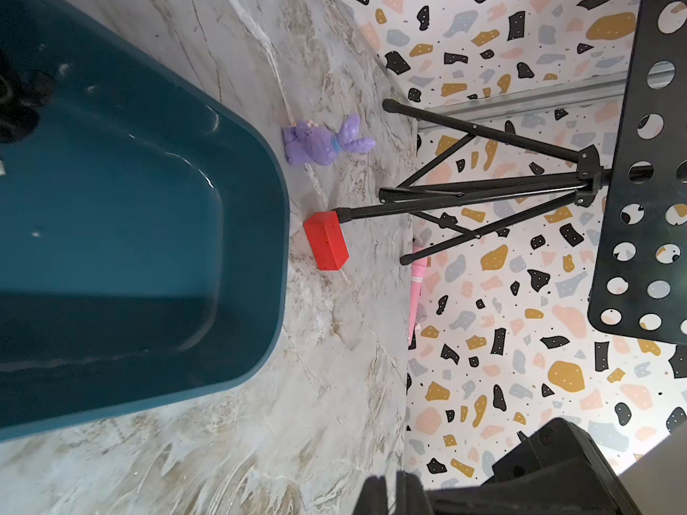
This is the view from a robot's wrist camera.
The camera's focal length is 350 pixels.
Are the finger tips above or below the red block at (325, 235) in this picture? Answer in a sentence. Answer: The finger tips appear below the red block at (325, 235) in the picture.
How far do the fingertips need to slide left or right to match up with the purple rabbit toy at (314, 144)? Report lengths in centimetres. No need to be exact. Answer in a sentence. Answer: The lateral move that lines the hand up with the purple rabbit toy at (314, 144) is 7 centimetres to the left.
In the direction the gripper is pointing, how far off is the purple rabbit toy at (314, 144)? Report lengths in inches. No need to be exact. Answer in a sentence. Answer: Measured along the approach axis, the fingertips are short of the purple rabbit toy at (314, 144) by 12 inches.
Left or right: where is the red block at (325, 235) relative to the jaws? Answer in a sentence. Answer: Relative to my fingers, the red block at (325, 235) is on my left.
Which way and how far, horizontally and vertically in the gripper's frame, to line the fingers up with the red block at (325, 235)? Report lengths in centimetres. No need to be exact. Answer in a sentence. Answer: The sideways and vertical offset from the gripper's axis to the red block at (325, 235) is 7 centimetres to the left and 3 centimetres down.
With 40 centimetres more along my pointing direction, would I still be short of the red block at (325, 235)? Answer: No
